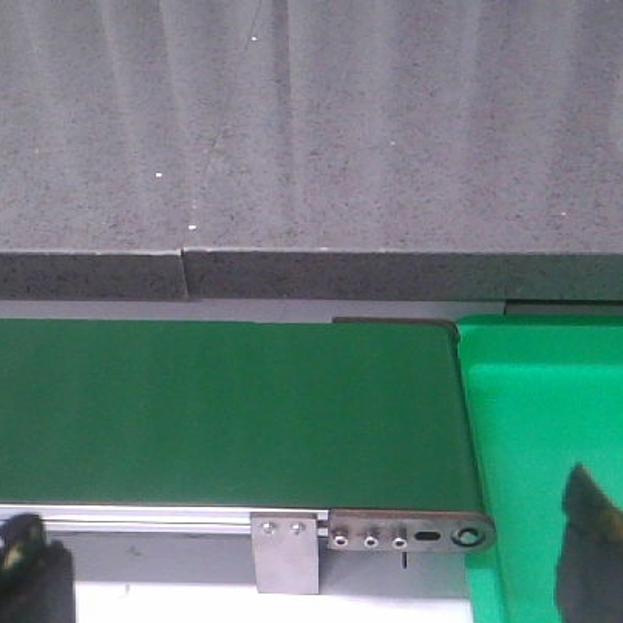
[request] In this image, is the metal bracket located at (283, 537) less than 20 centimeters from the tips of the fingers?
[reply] No
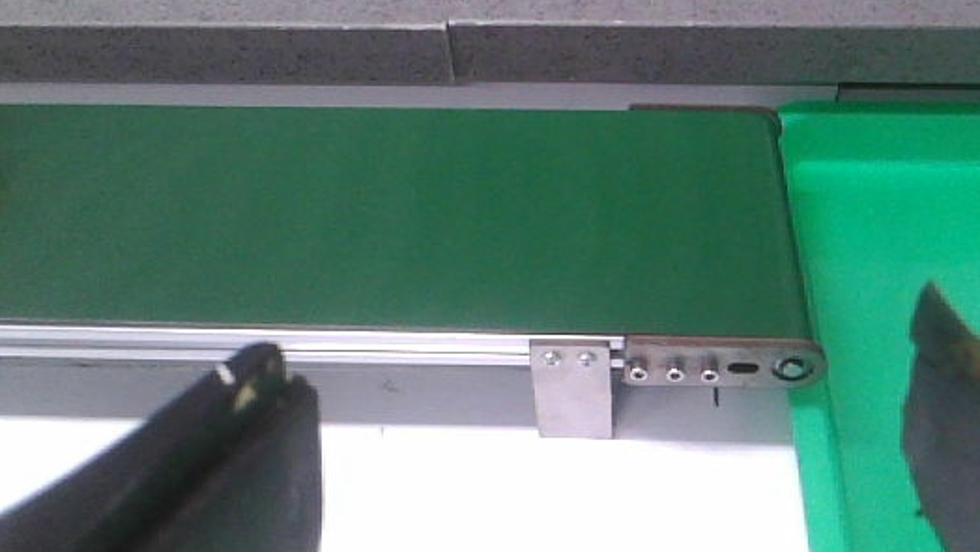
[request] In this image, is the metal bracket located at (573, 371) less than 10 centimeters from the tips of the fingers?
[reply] No
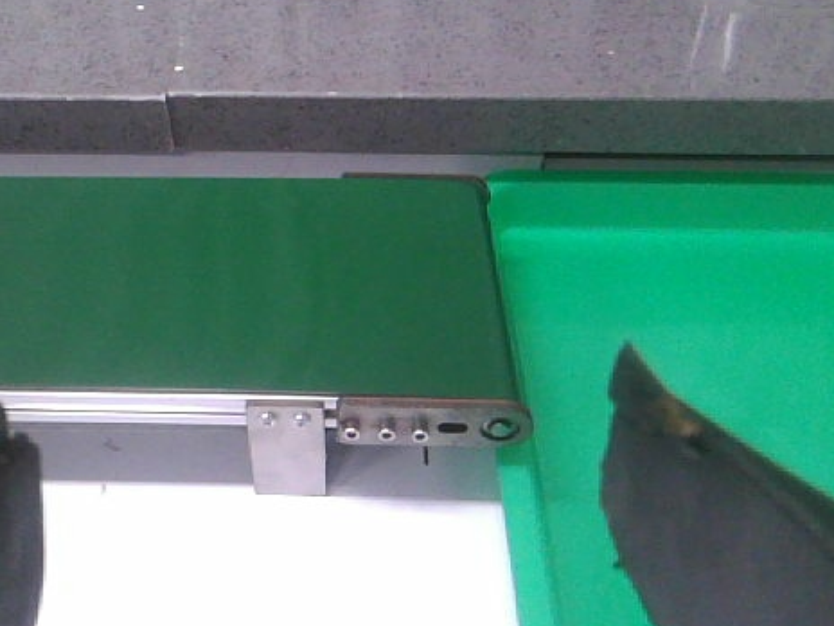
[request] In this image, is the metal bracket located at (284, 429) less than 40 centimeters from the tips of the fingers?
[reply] Yes
